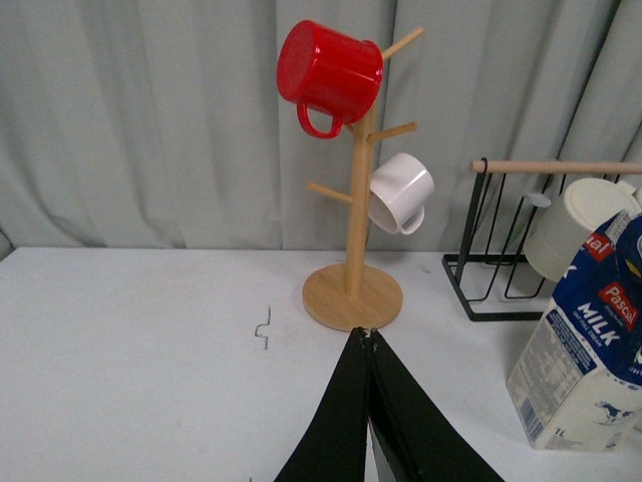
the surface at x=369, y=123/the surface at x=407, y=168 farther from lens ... the surface at x=407, y=168
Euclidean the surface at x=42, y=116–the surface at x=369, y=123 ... 390 mm
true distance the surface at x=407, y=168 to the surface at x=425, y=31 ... 138 mm
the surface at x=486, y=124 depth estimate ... 484 mm
